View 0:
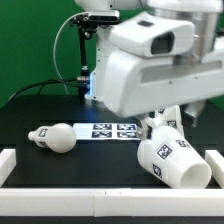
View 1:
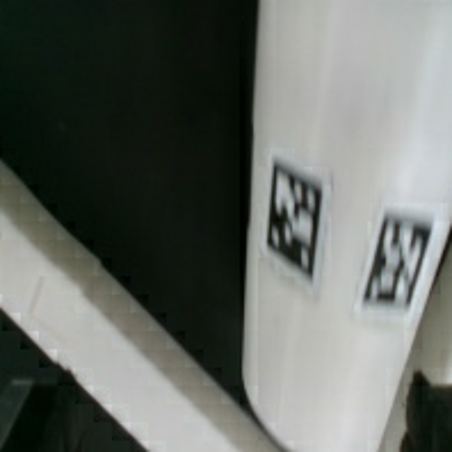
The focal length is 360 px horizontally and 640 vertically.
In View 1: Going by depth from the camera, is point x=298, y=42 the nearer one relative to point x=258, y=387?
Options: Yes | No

Yes

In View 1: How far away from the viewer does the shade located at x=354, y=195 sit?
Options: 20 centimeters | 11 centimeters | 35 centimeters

11 centimeters

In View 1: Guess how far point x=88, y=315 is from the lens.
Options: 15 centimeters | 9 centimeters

15 centimeters

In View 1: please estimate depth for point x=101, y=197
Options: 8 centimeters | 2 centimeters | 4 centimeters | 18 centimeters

18 centimeters

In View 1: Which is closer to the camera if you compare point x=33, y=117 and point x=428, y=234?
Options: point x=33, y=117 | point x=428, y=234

point x=428, y=234

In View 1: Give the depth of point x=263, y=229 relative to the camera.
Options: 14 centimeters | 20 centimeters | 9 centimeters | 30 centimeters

14 centimeters

